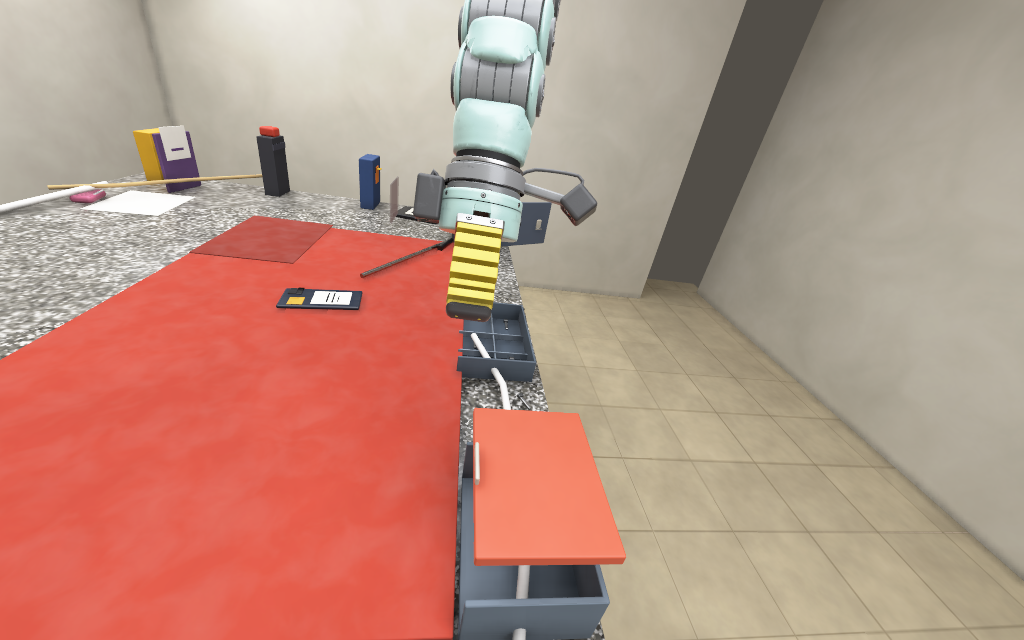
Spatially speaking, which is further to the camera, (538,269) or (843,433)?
(538,269)

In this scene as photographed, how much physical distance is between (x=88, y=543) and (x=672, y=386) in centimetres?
208.8

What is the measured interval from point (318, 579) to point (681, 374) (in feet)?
6.910

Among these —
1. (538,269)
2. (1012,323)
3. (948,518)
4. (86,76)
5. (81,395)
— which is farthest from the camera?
(538,269)

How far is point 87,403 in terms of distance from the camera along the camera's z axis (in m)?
0.504

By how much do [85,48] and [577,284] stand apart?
2.755m

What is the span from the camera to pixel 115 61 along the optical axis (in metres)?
1.771

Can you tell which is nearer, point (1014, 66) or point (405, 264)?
point (405, 264)

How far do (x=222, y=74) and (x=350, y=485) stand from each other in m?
2.570

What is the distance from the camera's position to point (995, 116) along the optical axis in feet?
5.001

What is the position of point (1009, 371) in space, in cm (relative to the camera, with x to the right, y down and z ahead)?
(183.8, 19.0, 142.4)

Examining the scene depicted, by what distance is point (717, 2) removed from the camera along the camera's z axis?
2088 mm

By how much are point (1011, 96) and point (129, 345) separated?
2.825 metres

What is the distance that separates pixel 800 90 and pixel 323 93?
9.493 ft

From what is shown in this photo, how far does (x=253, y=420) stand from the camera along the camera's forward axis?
0.522 metres

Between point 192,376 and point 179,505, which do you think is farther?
point 192,376

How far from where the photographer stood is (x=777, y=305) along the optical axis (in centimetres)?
246.5

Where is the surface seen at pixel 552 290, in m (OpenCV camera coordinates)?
(0.301, -0.219, 2.864)

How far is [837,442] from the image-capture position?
184.5 centimetres

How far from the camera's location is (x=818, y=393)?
214.2 cm

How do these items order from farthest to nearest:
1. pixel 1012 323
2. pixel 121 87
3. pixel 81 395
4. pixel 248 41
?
1. pixel 248 41
2. pixel 121 87
3. pixel 1012 323
4. pixel 81 395

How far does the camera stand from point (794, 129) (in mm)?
2457

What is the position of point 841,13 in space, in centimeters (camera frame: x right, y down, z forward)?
(189.1, -175.9, 221.1)
